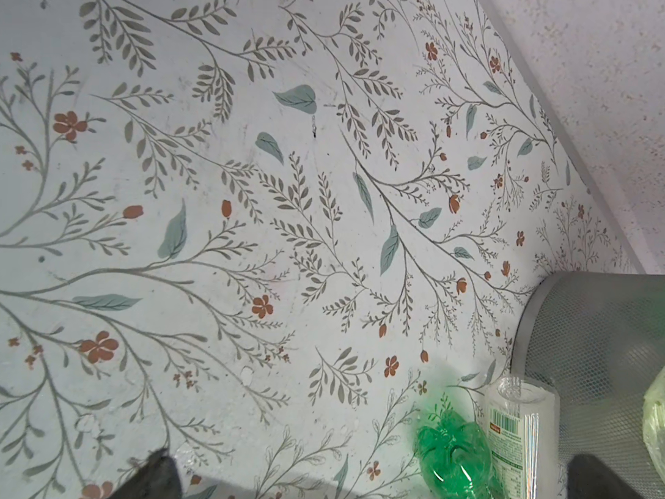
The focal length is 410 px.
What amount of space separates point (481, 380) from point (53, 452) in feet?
1.14

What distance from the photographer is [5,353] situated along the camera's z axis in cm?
21.2

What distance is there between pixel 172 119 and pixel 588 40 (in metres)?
0.42

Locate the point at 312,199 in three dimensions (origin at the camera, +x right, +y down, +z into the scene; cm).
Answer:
(-1.3, -3.3, 29.5)

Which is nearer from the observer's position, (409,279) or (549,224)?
(409,279)

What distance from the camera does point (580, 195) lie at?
50.8 cm

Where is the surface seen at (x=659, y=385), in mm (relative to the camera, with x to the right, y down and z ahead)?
(255, 100, 293)

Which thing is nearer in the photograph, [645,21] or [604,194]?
[645,21]

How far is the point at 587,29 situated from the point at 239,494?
0.51 m

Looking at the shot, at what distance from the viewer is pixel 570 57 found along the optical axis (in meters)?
0.44

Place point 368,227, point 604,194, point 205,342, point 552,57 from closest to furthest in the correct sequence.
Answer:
point 205,342 → point 368,227 → point 552,57 → point 604,194

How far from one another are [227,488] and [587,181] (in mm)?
539

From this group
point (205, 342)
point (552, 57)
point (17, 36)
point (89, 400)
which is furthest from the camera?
point (552, 57)

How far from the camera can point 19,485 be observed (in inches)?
8.55

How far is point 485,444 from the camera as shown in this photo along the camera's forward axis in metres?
0.33

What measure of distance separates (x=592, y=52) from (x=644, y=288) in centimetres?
24.5

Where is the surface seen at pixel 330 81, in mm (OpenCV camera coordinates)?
(0, -114, 299)

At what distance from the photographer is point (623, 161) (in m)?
0.52

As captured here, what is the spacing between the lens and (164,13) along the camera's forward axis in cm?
24.0

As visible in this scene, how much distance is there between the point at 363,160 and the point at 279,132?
70 mm

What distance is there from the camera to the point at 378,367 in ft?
1.10

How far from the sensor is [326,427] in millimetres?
310
